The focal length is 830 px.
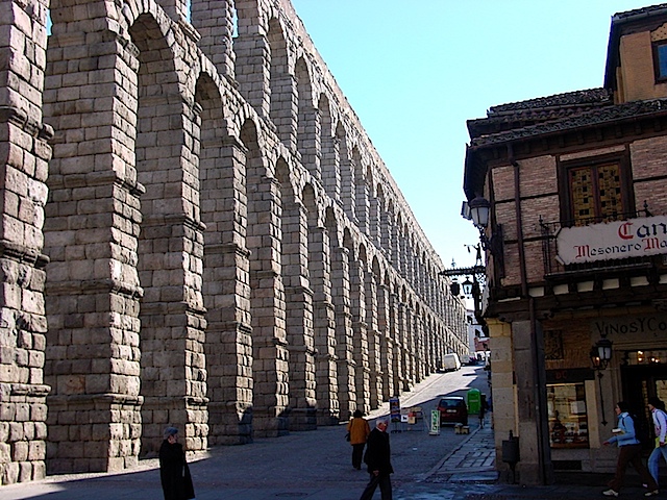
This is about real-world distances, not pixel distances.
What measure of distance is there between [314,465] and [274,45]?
20636 mm

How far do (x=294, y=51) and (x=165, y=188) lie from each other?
16.7 meters

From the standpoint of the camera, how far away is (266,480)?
50.5ft

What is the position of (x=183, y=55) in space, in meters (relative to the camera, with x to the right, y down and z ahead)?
(-3.97, -5.15, 22.12)

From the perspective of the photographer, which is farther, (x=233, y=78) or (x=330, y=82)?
(x=330, y=82)

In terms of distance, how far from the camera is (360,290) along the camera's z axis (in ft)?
144

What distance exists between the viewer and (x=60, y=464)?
1659cm

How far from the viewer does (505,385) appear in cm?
1684

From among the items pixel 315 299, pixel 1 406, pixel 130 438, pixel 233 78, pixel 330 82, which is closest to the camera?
pixel 1 406

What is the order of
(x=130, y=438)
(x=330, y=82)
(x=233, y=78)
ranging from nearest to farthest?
(x=130, y=438), (x=233, y=78), (x=330, y=82)

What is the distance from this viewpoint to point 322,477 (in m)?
16.3

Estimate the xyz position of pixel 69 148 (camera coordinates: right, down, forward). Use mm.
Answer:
(-5709, -2196, 18031)

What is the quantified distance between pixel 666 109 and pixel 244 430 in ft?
48.3

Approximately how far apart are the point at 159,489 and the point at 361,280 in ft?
100

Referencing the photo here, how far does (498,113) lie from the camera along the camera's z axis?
20984 millimetres

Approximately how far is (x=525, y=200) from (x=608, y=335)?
3767mm

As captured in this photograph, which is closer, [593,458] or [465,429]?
[593,458]

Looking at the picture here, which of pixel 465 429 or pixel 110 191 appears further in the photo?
pixel 465 429

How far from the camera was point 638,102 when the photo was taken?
1625 centimetres

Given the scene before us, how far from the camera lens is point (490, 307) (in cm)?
1596

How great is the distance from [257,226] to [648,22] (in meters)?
14.5

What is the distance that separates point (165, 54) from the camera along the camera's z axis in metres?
21.5

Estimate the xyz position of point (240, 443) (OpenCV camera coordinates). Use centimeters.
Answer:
(-264, 548, 2364)
